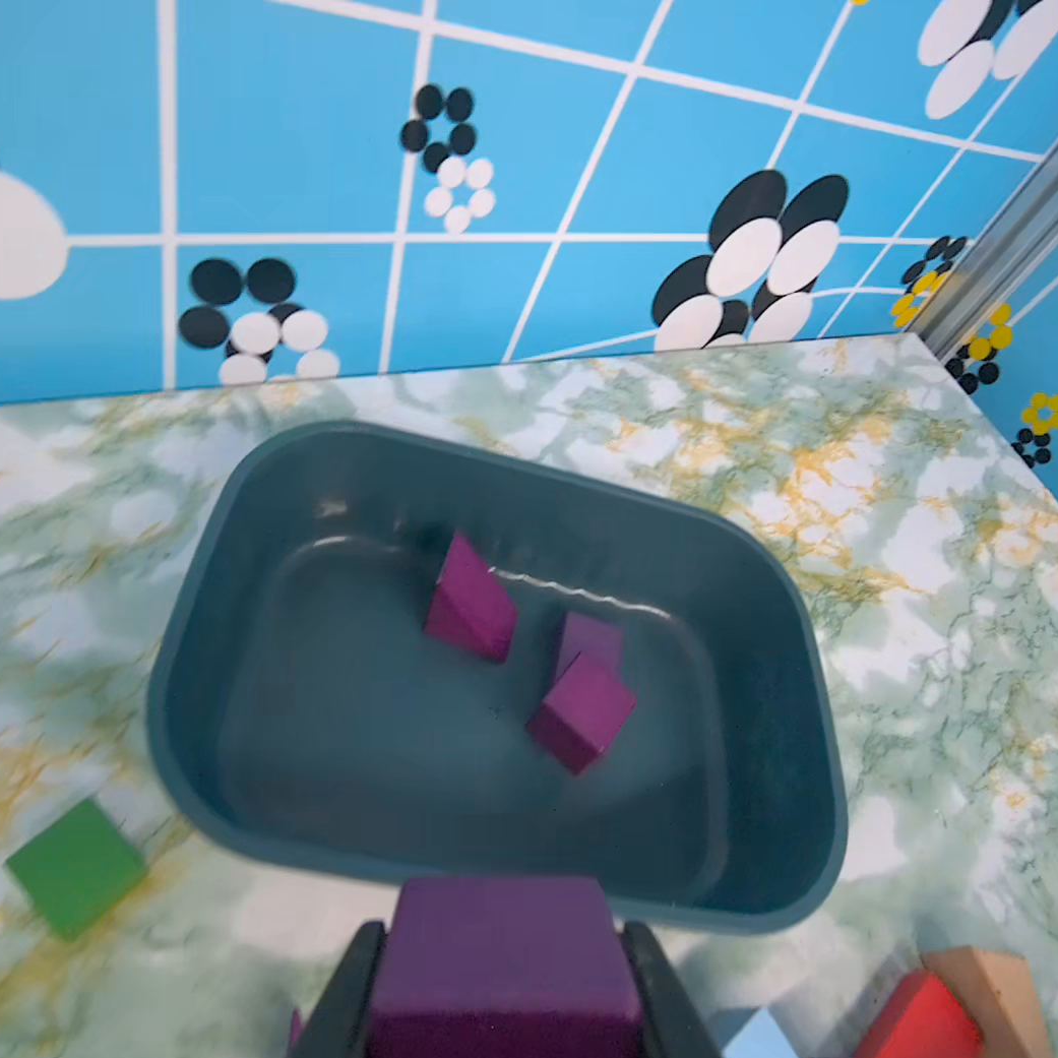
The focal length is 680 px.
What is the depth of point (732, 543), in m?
0.311
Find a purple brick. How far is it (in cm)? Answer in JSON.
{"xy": [475, 616], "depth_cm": 29.6}
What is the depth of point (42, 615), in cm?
27.5
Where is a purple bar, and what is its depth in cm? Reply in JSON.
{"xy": [604, 632], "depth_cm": 32.1}
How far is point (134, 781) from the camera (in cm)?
25.4
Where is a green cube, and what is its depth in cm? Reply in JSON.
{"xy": [75, 870], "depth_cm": 22.3}
